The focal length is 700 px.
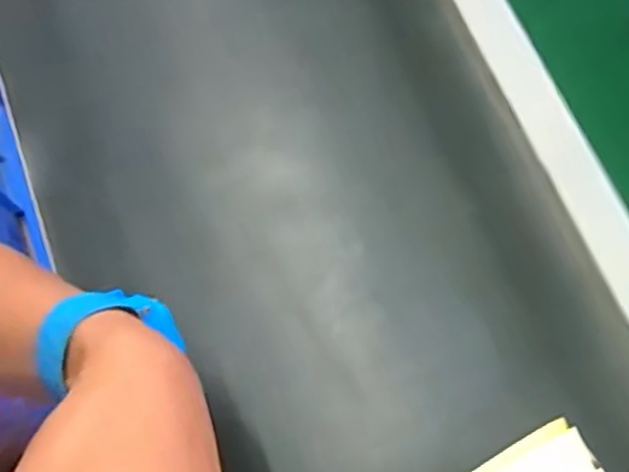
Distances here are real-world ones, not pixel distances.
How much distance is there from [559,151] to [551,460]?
0.203 metres

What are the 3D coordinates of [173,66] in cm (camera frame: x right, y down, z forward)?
(-9.4, -11.5, 49.6)

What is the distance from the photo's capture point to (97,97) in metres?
0.488

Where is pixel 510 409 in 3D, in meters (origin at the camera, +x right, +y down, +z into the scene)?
(0.115, 0.102, 0.398)

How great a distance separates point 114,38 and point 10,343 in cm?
26.3

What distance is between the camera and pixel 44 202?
0.465 metres

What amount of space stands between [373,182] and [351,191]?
0.016 m

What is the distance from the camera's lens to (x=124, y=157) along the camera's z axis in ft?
1.563

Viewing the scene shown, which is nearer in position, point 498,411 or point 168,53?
point 498,411

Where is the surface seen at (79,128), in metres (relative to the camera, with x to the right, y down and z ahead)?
(-0.151, -0.070, 0.481)

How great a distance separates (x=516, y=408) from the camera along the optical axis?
15.70 inches

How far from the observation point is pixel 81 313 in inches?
11.41

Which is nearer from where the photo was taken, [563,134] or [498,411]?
[498,411]

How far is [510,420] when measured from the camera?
393 mm

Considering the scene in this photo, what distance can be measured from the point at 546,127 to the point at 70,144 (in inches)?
12.32

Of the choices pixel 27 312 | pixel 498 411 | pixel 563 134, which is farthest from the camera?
pixel 563 134

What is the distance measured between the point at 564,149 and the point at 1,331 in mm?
345

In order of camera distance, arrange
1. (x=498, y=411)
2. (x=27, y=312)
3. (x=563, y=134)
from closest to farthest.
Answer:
(x=27, y=312), (x=498, y=411), (x=563, y=134)

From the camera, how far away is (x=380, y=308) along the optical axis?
42.5 centimetres

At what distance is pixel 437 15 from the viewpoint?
19.03 inches

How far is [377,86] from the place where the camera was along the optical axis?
47.5 centimetres

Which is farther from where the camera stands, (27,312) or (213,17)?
(213,17)

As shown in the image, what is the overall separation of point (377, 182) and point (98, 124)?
0.615ft
